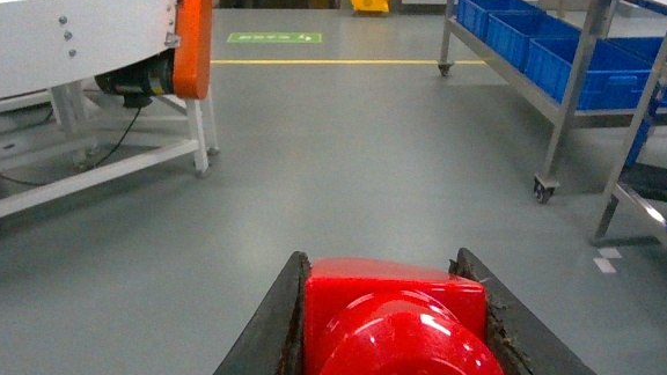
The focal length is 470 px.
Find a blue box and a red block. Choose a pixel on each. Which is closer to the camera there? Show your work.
Blue box: pixel (511, 31), depth ≈ 218.3 cm
Red block: pixel (397, 358), depth ≈ 6.2 cm
Comparison: 6.2 < 218.3
Answer: red block
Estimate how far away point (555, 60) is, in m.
1.829
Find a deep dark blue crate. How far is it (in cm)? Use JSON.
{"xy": [616, 78], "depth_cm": 168.1}
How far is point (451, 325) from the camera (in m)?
0.067
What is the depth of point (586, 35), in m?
1.553
